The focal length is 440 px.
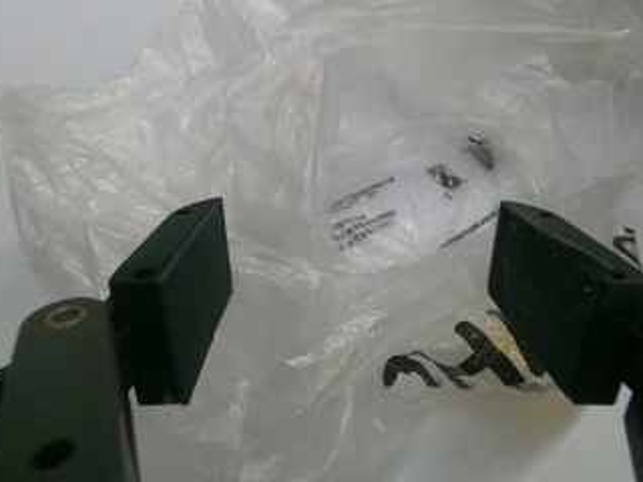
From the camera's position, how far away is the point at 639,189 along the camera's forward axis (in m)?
0.290

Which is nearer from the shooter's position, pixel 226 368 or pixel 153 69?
pixel 226 368

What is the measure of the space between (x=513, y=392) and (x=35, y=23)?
1.102 feet

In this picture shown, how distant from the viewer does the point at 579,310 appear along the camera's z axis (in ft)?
0.253

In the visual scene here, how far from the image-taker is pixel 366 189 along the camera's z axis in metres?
0.218

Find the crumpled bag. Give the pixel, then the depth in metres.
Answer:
(358, 201), 0.213 metres

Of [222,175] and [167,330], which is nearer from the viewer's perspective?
[167,330]

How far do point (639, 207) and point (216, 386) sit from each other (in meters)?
0.287

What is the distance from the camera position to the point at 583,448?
0.565 feet

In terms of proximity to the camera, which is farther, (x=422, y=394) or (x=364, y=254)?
(x=364, y=254)

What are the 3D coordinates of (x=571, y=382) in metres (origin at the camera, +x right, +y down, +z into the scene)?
(0.047, 0.026, 0.080)

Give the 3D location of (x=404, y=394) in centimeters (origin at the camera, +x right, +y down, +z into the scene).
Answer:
(3.2, 5.8, 16.4)

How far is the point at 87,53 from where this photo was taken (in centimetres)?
26.1

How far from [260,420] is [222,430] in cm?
1.2

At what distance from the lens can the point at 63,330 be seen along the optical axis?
2.66 inches

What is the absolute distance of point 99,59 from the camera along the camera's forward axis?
259mm

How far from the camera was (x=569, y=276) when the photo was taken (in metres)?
0.079

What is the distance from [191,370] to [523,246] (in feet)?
0.243
